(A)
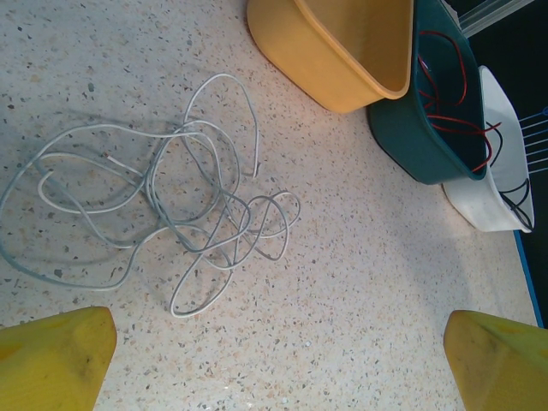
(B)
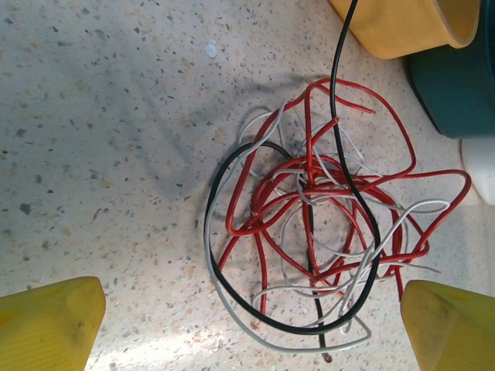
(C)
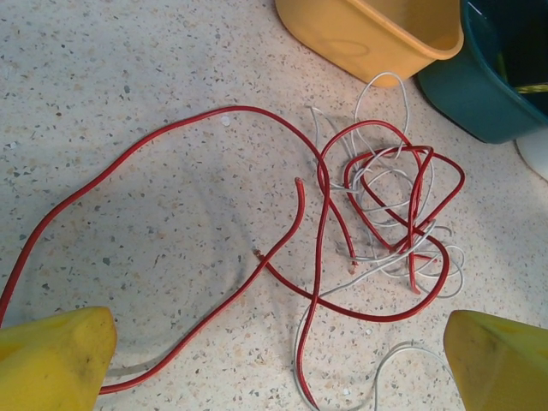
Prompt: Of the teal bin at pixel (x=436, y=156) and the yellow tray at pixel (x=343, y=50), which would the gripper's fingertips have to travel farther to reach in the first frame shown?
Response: The teal bin.

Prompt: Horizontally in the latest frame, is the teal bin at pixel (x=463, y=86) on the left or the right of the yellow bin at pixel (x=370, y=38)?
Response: Right.

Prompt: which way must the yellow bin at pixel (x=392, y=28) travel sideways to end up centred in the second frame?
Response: Left.

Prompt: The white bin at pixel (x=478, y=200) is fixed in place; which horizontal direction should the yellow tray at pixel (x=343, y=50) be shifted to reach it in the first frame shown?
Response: Right.

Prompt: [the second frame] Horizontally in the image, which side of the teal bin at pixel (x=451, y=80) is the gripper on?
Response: Left.

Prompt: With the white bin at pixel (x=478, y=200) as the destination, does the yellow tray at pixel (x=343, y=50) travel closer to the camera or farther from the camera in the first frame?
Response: Farther.

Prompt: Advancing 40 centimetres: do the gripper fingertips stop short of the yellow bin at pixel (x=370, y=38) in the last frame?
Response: No.

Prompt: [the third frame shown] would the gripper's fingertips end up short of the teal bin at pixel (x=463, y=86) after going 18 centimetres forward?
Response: Yes.

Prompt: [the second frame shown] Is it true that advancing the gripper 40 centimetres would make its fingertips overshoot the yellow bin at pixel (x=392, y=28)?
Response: Yes.

